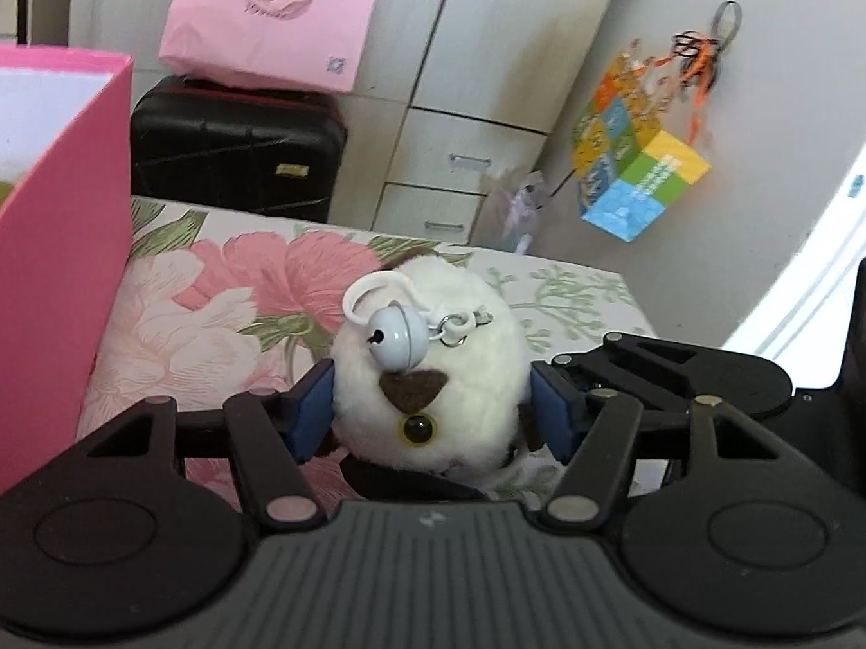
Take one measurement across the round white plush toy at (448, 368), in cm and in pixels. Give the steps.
Physical size ≈ 6.1 cm
Opposite edges: (332, 353), (528, 379)
Size in the image = √((528 - 332)² + (379 - 353)²) = 198 px
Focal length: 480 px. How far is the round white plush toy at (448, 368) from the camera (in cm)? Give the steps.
Distance from the camera = focal length · physical size / size in the image = 480 · 6.1 / 198 = 14.8 cm
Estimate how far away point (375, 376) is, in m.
0.137
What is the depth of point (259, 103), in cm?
69.6
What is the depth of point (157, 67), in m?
0.737
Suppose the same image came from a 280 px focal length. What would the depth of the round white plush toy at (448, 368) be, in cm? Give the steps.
Distance from the camera = focal length · physical size / size in the image = 280 · 6.1 / 198 = 8.6 cm
